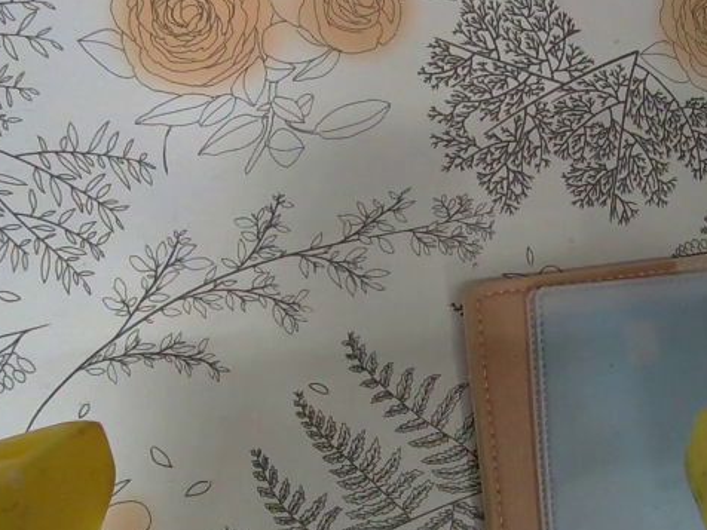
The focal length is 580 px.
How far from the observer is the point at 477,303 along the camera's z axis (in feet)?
0.502

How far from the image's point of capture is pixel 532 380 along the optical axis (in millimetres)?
154

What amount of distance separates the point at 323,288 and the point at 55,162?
74 mm

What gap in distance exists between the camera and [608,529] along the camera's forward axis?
0.156 meters

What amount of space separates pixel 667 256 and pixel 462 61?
7.8 cm

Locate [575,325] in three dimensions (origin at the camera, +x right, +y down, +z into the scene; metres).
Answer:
(0.060, 0.016, 0.154)

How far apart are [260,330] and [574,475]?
9.3 centimetres

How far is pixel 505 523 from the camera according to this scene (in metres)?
0.155

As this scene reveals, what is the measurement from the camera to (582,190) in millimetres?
154

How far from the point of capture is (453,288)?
0.153 meters

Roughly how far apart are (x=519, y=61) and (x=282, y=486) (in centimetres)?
12.8

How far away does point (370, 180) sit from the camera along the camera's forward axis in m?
0.151

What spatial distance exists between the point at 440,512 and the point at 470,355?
4.2 centimetres

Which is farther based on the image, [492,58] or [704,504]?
[492,58]

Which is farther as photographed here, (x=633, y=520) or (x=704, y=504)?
(x=633, y=520)

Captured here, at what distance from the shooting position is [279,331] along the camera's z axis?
0.151m

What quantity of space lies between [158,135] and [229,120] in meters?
0.018

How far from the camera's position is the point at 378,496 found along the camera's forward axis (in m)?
0.154

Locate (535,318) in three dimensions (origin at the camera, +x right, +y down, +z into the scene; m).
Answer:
(0.049, 0.014, 0.154)

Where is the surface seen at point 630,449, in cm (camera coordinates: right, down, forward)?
(7.6, 5.0, 15.6)

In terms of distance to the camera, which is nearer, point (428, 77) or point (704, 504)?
point (704, 504)
